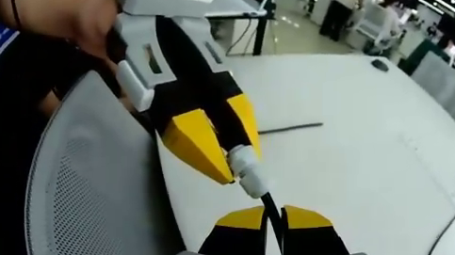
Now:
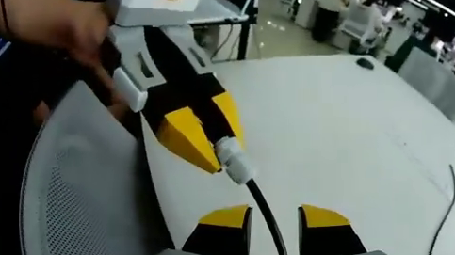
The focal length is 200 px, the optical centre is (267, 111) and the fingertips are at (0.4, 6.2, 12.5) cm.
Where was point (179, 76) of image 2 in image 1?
[191, 73]
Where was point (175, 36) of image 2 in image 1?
[190, 28]
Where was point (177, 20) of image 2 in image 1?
[193, 11]
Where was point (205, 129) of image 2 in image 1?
[218, 134]
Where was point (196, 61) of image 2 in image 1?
[211, 57]
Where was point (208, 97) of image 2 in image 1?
[223, 98]
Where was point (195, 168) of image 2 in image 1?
[206, 178]
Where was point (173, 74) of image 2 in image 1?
[185, 71]
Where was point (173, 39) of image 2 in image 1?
[187, 32]
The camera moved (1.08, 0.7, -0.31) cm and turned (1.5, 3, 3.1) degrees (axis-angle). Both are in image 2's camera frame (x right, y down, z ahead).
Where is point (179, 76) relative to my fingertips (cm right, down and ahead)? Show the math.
In image 1: (191, 73)
Lens distortion: small
Corrected for the turn = (191, 73) rotated by (-1.5, -3, -3.1) degrees = (177, 82)
Disparity in y = 82 - 76 = 6 px, too small to triangulate
Depth: about 14.4 cm
Right of the camera: about -6.9 cm
Down from the camera: about -2.7 cm
From the fingertips = (right, down, depth) - fingertips = (-6.9, -2.7, 14.4) - (0.4, 6.2, 12.5) = (-7.3, -8.9, 1.9) cm
Between the fingers? no
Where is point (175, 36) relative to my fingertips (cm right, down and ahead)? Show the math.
In image 1: (190, 28)
Lens distortion: too large to triangulate
Depth: about 15.0 cm
Right of the camera: about -7.9 cm
Down from the camera: about -6.4 cm
From the fingertips = (right, down, depth) - fingertips = (-7.9, -6.4, 15.0) - (0.4, 6.2, 12.5) = (-8.3, -12.6, 2.5) cm
Between the fingers? no
